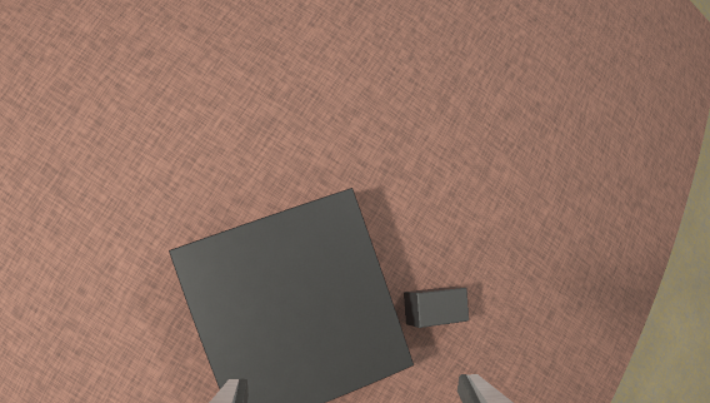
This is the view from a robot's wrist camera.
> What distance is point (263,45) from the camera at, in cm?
about 37.6 cm
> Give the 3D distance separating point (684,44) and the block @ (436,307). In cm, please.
about 45.3 cm
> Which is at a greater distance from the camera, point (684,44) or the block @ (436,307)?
point (684,44)
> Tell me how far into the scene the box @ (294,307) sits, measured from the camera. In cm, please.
about 31.6 cm
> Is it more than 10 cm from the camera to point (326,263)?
yes
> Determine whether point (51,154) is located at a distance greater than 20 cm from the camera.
yes
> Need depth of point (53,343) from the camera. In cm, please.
about 30.7 cm
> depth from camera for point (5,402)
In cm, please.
about 29.0 cm
